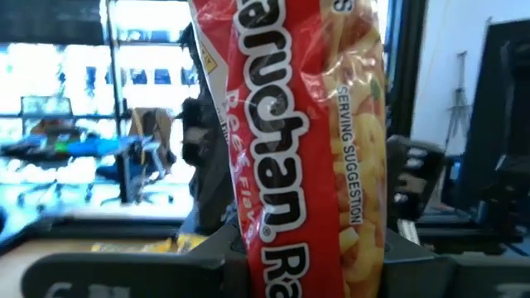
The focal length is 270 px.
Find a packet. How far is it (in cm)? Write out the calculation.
Pixel: (291, 52)
Edge pixels: (229, 149), (384, 147)
Apparent size = √((384 - 229)² + (149 - 147)²) = 155 px
Actual size ≈ 3.5 cm
Distance = focal length · actual size / apparent size = 270 · 3.5 / 155 = 6.1 cm
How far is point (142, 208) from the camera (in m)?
0.66
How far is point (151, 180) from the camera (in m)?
2.45
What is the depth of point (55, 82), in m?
2.91
